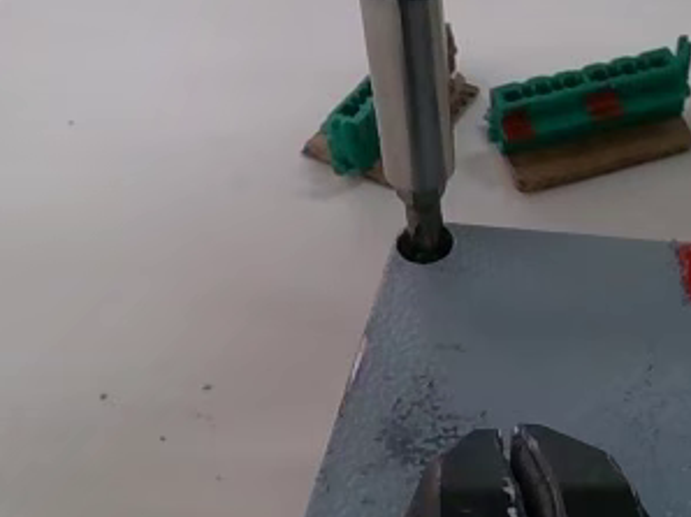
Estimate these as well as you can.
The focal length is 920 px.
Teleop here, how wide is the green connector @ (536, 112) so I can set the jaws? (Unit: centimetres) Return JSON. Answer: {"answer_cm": 1.4}
